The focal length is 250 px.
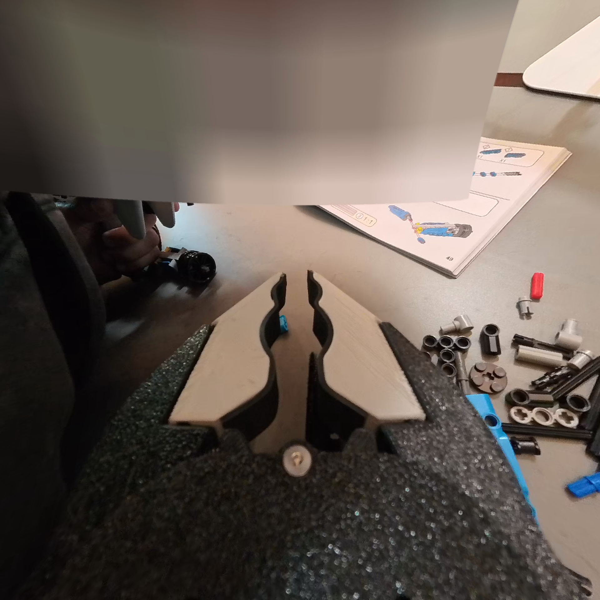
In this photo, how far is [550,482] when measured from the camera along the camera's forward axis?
0.349 ft

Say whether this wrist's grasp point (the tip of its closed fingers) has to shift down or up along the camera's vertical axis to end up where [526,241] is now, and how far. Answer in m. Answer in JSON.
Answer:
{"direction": "up", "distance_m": 0.022}

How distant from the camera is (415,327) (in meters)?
0.16

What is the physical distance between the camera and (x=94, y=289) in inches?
6.89

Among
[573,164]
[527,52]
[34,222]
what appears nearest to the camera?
[34,222]

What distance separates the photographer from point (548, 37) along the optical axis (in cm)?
24.6

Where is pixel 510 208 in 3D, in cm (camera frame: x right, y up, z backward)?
(14.4, 6.3, -17.2)

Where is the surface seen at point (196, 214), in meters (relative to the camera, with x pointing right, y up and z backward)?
(-0.139, 0.114, -0.336)

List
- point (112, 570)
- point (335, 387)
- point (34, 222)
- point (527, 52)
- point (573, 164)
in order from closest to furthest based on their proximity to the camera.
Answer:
point (112, 570) < point (335, 387) < point (34, 222) < point (573, 164) < point (527, 52)

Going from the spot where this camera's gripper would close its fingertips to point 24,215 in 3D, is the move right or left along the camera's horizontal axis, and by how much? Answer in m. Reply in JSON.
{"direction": "left", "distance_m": 0.159}

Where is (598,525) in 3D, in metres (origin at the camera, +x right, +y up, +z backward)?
(0.114, -0.086, -0.096)

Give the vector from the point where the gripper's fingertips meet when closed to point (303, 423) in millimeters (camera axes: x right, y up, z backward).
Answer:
(3, -91, -3)

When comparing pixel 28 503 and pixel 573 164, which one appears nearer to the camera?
pixel 28 503

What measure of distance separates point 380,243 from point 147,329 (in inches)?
9.40

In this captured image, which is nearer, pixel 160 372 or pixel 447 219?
pixel 160 372

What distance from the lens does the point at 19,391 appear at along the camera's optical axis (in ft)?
0.41

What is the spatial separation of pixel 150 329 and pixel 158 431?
0.23 meters

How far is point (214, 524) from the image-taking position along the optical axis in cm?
4.3

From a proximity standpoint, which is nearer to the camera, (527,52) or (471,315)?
(471,315)

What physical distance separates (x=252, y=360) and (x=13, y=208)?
17.8 cm

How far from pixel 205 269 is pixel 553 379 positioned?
254mm

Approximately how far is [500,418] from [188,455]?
0.460 ft

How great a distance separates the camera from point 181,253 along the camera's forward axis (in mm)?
254

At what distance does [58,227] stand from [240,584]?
20.2 cm

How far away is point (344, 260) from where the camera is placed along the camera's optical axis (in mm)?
206

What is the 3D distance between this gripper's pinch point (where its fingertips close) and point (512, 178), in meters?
0.17

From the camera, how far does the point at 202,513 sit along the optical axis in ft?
0.15
